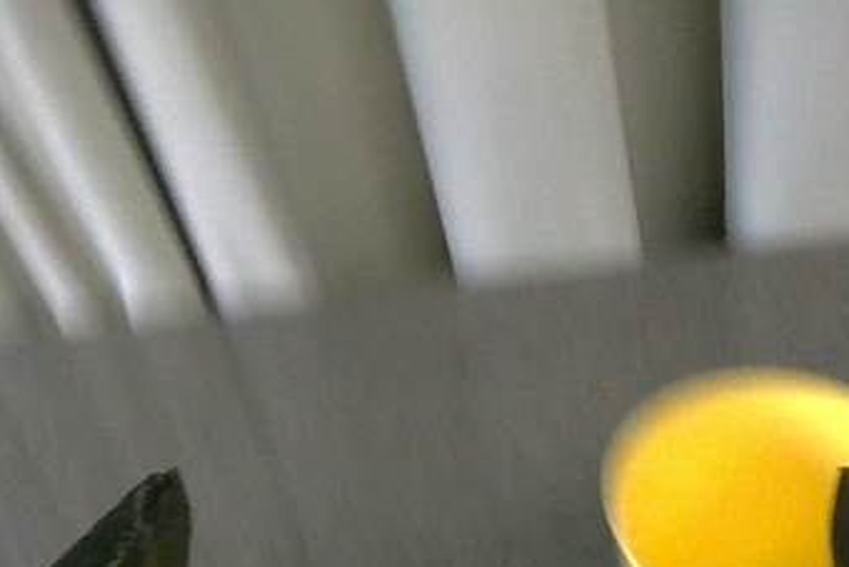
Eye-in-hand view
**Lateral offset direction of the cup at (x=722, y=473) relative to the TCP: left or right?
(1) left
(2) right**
(2) right

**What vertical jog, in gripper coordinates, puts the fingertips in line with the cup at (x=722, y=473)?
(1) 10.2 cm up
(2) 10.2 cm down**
(2) 10.2 cm down

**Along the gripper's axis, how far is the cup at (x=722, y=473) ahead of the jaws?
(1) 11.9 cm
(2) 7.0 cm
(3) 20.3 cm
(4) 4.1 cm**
(1) 11.9 cm

